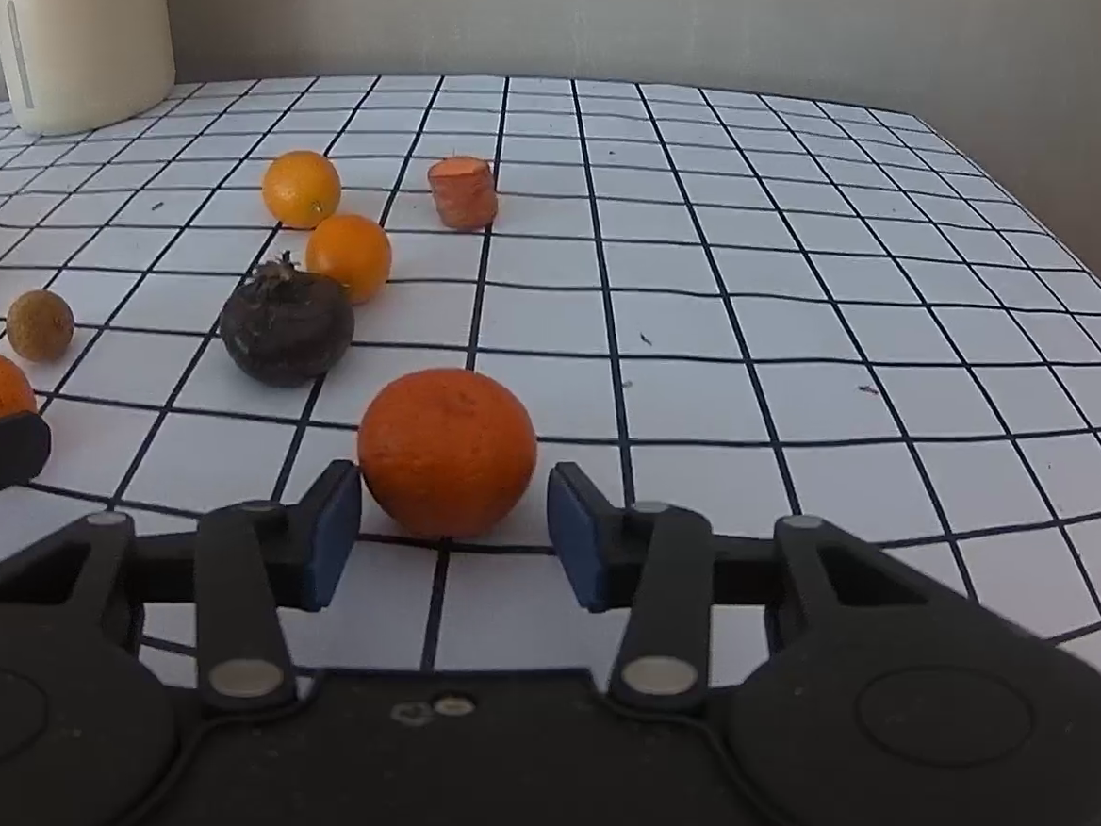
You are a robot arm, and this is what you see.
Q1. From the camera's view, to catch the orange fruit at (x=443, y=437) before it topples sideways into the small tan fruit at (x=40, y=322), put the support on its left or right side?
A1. left

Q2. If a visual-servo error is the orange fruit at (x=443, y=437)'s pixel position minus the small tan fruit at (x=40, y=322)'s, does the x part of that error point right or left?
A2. right

